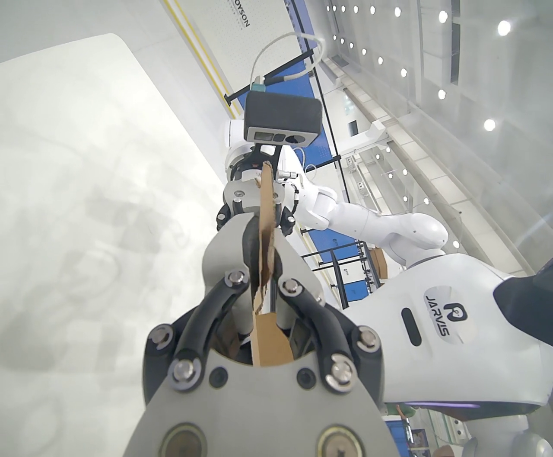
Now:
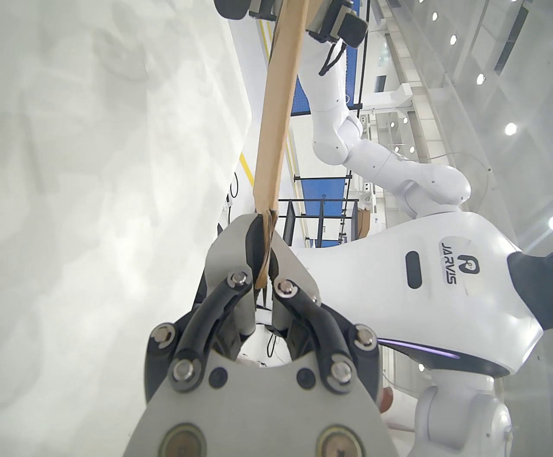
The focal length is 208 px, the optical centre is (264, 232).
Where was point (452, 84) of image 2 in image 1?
[418, 107]
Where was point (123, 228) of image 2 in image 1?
hidden
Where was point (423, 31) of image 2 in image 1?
[374, 75]
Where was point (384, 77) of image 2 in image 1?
[355, 121]
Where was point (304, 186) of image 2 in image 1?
[313, 237]
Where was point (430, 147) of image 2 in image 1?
[420, 166]
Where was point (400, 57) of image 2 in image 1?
[363, 102]
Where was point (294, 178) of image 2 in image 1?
[301, 232]
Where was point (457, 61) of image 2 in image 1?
[414, 87]
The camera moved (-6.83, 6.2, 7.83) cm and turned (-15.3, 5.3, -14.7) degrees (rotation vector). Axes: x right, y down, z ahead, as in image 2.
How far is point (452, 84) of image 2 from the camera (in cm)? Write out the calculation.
In image 1: (418, 107)
Lens distortion: too large to triangulate
Estimated depth ≈ 378.9 cm
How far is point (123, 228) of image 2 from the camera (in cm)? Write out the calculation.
In image 1: hidden, so can't triangulate
Estimated depth ≈ 25.1 cm
